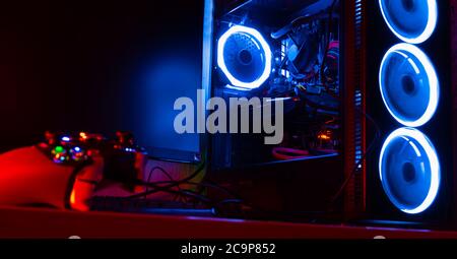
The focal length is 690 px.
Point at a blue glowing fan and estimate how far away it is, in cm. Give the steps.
Position in the image: (409, 171)
Endpoints: (403, 128), (416, 213)
Span in pixels = sqrt((416 - 403)^2 + (213 - 128)^2) = 86 px
True span: about 11.8 cm
Distance = focal length * true span / span in pixels = 690 * 11.8 / 86 = 94.7 cm
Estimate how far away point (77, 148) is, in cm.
69.7
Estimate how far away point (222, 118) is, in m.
1.092
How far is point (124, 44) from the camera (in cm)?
89.0
